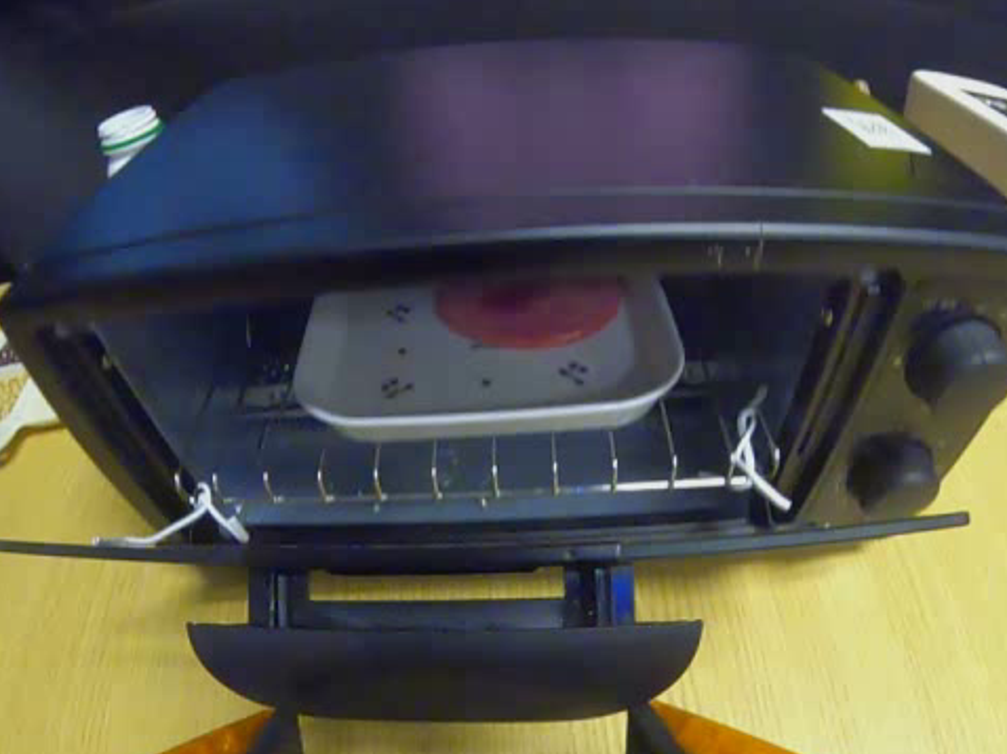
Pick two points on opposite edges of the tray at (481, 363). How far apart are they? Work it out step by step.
Actual span ≈ 15.4 cm
Edge pixels: (296, 368), (681, 347)
Span in pixels = √((681 − 296)² + (368 − 347)²) = 386 px
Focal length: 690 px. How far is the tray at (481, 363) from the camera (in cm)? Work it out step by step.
Depth = focal length × actual span / span in pixels = 690 × 15.4 / 386 = 27.5 cm
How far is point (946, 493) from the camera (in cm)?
28.7
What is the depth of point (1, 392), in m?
0.419
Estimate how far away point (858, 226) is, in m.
0.141
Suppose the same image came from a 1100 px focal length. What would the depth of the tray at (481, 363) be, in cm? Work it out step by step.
Depth = focal length × actual span / span in pixels = 1100 × 15.4 / 386 = 43.9 cm
